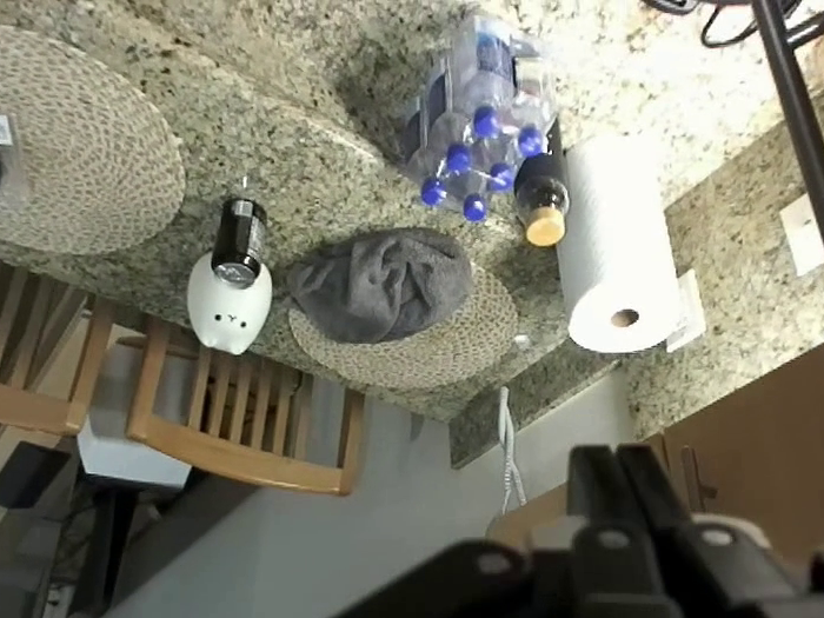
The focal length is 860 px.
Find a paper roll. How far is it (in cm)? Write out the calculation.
Position in the image: (623, 234)
Opposite edges: (597, 138), (630, 353)
Size in the image = sqrt((630 - 597)^2 + (353 - 138)^2) = 218 px
Physical size: about 31.4 cm
Depth = focal length * physical size / size in the image = 860 * 31.4 / 218 = 123.9 cm
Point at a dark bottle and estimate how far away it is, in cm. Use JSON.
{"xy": [542, 178], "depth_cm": 110.6}
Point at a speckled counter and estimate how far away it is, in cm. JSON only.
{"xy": [273, 128], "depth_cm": 109.1}
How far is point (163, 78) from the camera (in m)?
1.021
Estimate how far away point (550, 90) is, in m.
1.167
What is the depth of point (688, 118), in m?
1.216
